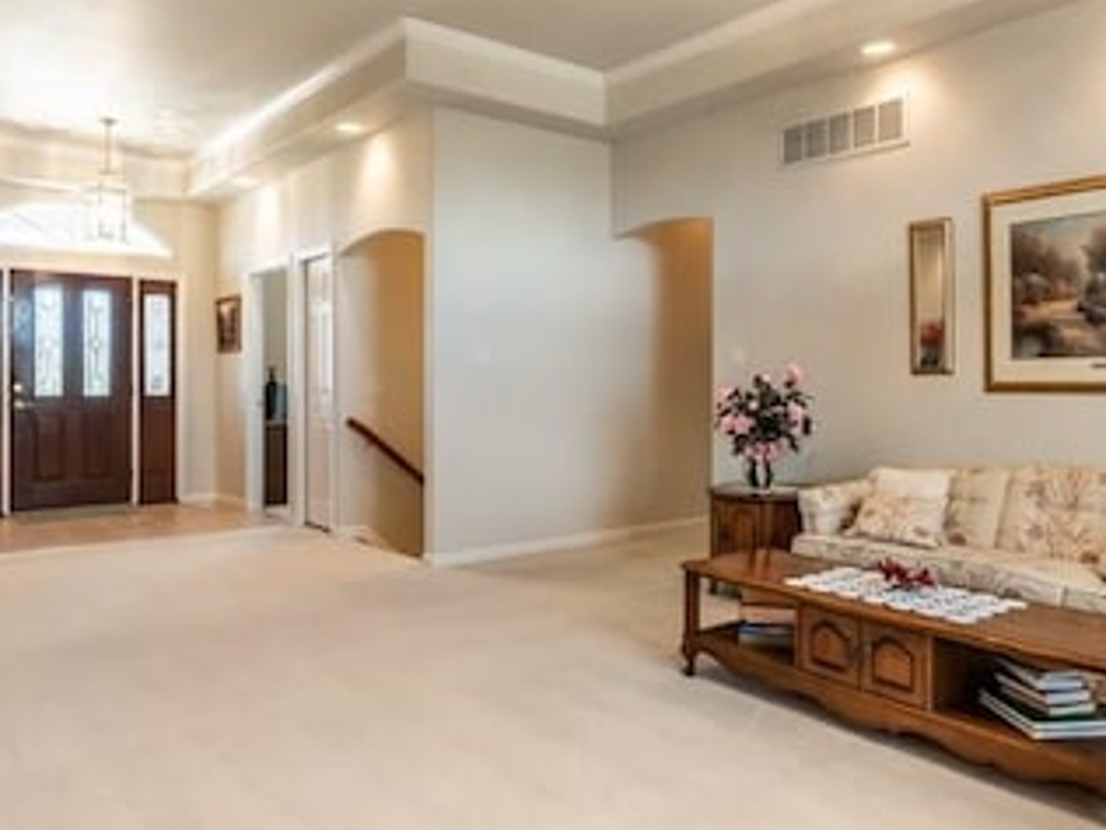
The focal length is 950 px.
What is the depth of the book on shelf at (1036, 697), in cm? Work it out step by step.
Edge pixels: (995, 690), (1097, 698)
True size ≈ 30.1 cm
Size in the image = √((1097 − 995)² + (698 − 690)²) = 102 px
Distance = focal length × true size ÷ size in the image = 950 × 30.1 ÷ 102 = 280.3 cm
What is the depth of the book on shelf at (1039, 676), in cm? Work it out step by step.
Edge pixels: (996, 672), (1096, 687)
True size ≈ 29.8 cm
Size in the image = √((1096 − 996)² + (687 − 672)²) = 101 px
Distance = focal length × true size ÷ size in the image = 950 × 29.8 ÷ 101 = 280.3 cm
